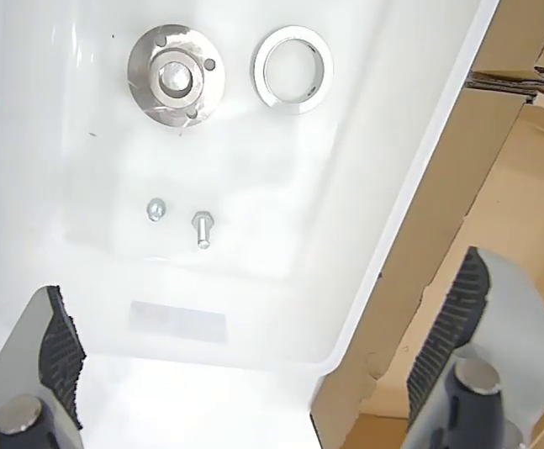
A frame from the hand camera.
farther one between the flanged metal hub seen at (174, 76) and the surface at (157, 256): The surface at (157, 256)
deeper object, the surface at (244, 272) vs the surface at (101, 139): The surface at (244, 272)
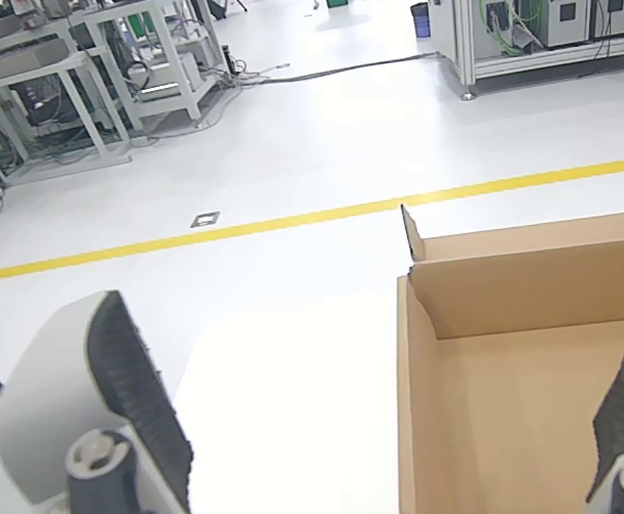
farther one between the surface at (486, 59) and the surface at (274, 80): The surface at (274, 80)
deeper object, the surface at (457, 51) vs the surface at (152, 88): The surface at (152, 88)
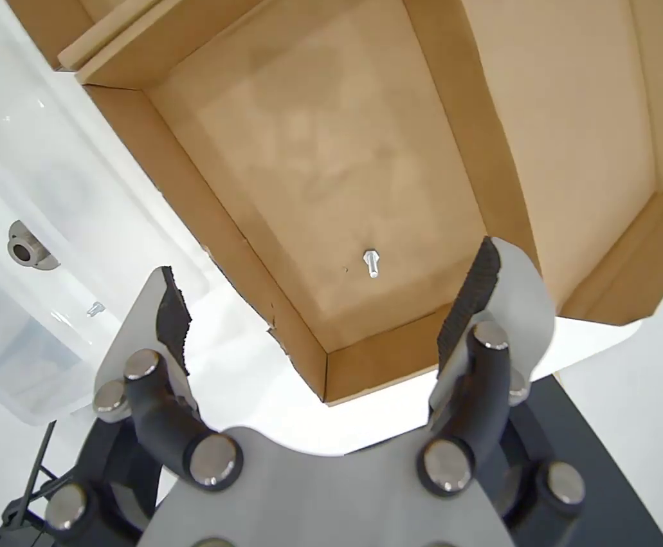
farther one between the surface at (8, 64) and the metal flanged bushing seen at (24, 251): The metal flanged bushing seen at (24, 251)
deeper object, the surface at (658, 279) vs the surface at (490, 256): The surface at (658, 279)
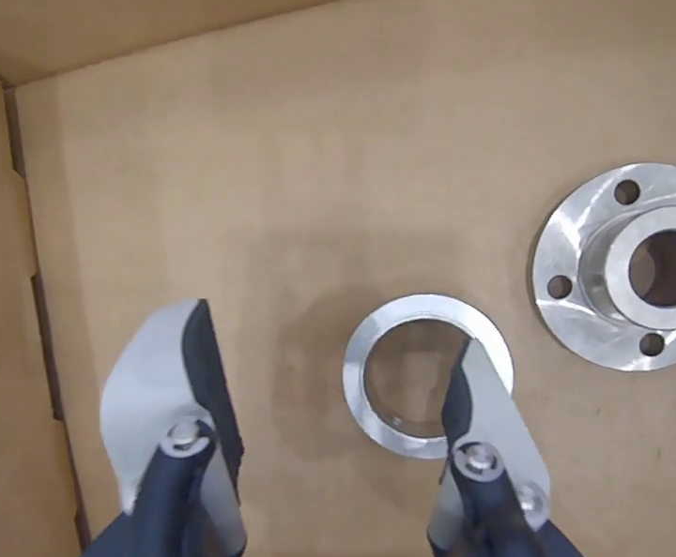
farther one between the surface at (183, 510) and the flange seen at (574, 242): The flange seen at (574, 242)
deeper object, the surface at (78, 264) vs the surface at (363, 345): The surface at (78, 264)
